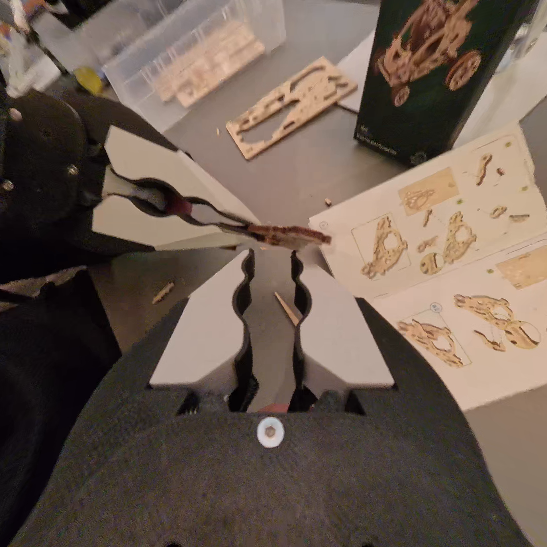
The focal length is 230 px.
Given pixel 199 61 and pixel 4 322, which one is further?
pixel 199 61

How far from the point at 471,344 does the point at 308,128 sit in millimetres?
290

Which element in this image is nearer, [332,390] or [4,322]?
[332,390]

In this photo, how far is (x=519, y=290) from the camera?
0.17 m

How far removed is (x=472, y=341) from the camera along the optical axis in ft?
0.55

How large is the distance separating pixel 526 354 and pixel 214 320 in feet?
0.69

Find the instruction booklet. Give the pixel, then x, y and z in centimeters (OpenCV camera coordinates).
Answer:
(444, 266), at (13.8, -0.6, 18.5)

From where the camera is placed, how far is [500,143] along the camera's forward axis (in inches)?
6.69

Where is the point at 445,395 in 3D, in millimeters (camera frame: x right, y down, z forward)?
(45, 32, 60)

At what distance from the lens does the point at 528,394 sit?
5.84 inches

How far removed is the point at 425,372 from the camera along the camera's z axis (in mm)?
66

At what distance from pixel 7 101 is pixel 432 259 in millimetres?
299

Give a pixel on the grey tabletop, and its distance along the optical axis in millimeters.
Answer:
[266, 183], 285 millimeters

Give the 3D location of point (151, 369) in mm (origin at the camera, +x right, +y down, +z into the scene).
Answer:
(-35, 28, 66)

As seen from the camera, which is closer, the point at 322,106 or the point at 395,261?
the point at 395,261

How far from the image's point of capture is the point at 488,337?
0.538 feet

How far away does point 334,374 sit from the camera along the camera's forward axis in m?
0.07

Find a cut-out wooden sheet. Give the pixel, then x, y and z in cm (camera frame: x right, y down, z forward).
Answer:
(290, 112), at (2.2, -21.6, 30.8)

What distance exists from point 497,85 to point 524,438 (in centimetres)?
31.6

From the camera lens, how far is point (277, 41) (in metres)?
0.38

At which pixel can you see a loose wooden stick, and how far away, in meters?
(286,308), 0.215 meters

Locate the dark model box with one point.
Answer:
(429, 74)
